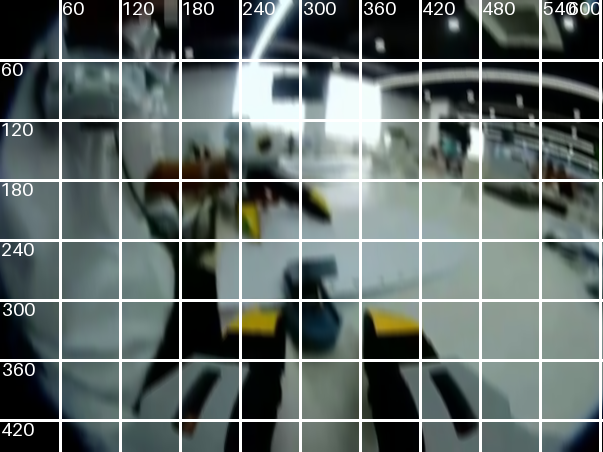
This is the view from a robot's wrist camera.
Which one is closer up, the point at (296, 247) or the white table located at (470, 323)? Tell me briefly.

The white table located at (470, 323) is closest.

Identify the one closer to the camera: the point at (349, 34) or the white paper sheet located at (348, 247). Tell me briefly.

The white paper sheet located at (348, 247) is in front.

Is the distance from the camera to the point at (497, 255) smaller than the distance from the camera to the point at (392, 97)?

yep

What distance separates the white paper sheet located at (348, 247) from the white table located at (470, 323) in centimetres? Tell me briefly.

Roughly 15.5 cm.

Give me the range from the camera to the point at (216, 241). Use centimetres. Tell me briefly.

It's roughly 24.3 cm from the lens.

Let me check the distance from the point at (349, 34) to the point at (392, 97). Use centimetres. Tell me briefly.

I get 249.7 cm.

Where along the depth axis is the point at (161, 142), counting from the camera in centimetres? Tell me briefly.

308.0 cm from the camera.

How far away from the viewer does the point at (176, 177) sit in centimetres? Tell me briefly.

Looks like 38.4 cm.

